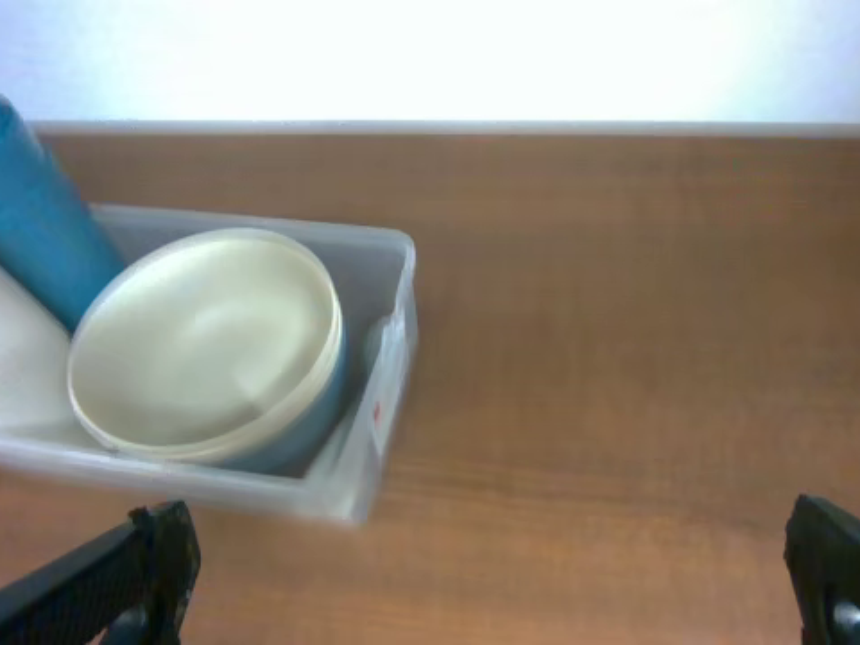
Of the bowl at pixel x=205, y=359 and the container at pixel x=328, y=491, which has the smaller depth?
Answer:
The container.
Measured side to side, is the bowl at pixel x=205, y=359 larger than 300 millimetres? True or false?
Answer:
False.
